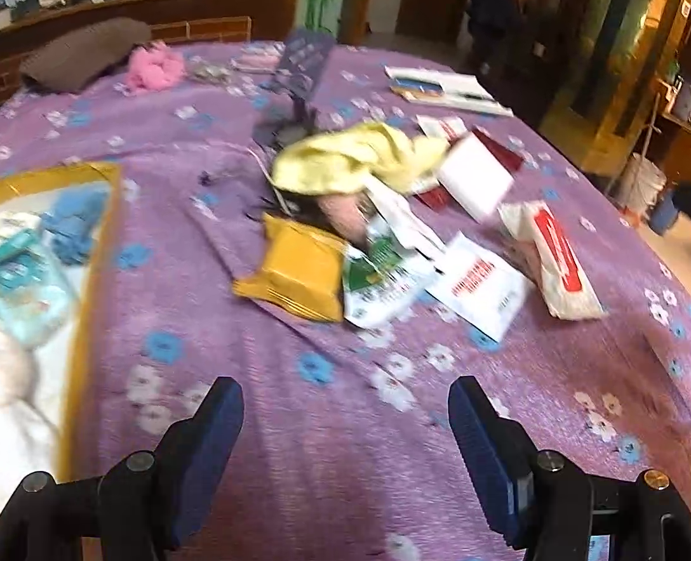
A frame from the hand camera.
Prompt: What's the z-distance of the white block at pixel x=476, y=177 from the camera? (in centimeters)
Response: 36.4 cm.

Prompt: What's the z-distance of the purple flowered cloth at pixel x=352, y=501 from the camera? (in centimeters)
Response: 17.2 cm.

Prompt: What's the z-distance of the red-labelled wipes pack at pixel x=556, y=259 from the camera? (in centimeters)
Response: 29.1 cm.

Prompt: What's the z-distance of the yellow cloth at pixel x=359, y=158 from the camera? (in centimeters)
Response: 28.7 cm.

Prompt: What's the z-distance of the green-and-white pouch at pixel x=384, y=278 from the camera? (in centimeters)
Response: 26.2 cm.

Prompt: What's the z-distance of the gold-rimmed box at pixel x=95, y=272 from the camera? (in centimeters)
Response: 19.5 cm.

